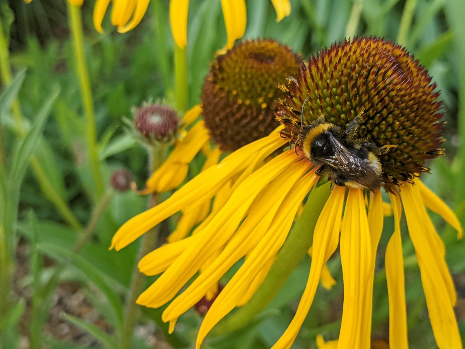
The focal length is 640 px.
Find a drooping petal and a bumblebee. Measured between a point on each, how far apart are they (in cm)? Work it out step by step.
Drooping petal: pixel (193, 190), depth ≈ 11.2 cm
Bumblebee: pixel (342, 153), depth ≈ 10.7 cm
Difference in the image plane ≈ 2.6 cm
Depth difference = 11.2 - 10.7 = 0.5 cm
Straight-line distance = sqrt(difference in the image plane^2 + depth difference^2) = sqrt(2.6^2 + 0.5^2) = 2.6 cm
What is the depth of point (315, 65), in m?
0.117
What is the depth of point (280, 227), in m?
0.106
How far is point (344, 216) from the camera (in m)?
0.107
